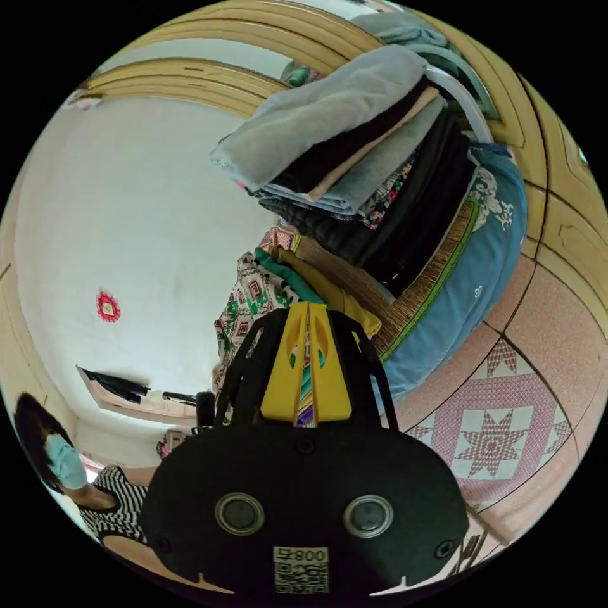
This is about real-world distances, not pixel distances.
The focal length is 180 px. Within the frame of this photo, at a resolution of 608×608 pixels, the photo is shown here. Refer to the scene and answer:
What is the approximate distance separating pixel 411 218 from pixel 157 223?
4.057 feet

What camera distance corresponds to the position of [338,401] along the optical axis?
0.063 meters

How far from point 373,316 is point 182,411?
3.003 m

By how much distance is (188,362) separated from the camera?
4.759ft

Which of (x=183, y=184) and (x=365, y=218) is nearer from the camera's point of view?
(x=365, y=218)

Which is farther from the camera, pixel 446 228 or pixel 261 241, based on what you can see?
pixel 261 241

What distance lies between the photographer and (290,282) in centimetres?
39.0

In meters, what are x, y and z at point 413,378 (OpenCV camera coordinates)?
(0.246, 0.159, 0.347)

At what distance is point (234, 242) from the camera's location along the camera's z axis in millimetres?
1074

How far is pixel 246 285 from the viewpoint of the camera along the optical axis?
1.402 feet

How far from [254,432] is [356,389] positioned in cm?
4.3

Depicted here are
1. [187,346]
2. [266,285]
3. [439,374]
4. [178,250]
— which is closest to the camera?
[266,285]

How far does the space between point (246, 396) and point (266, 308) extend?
312mm

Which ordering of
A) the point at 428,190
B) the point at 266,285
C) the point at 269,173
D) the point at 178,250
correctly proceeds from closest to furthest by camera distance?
the point at 269,173 → the point at 428,190 → the point at 266,285 → the point at 178,250

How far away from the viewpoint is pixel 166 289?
3.362 feet

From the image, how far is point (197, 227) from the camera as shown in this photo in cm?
91.1

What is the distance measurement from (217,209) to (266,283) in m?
0.892

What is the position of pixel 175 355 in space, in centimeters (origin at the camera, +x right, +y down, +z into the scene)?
(-120.5, 42.8, 134.4)

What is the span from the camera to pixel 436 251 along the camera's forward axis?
0.282 metres

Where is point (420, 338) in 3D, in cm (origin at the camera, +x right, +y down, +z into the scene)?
(23.0, 5.9, 31.3)

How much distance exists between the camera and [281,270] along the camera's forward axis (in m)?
0.426

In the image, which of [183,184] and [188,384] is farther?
[188,384]

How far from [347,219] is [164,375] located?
81.39 inches
